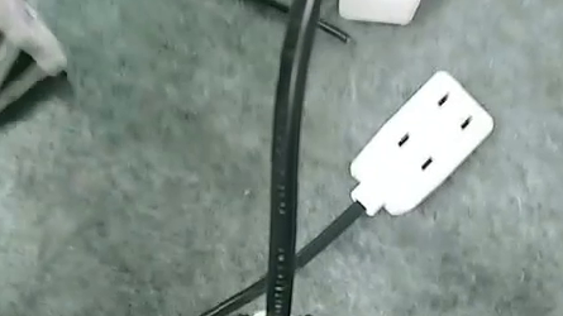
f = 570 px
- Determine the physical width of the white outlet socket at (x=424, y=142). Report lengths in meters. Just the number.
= 0.032
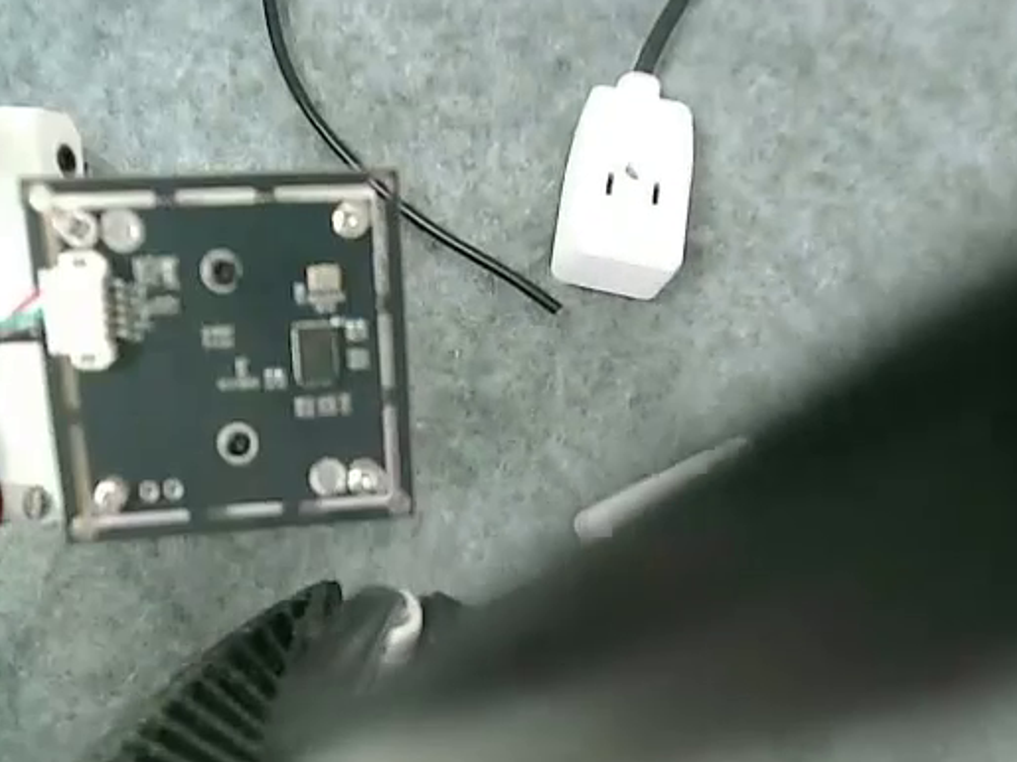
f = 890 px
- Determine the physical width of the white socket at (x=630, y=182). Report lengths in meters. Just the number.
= 0.032
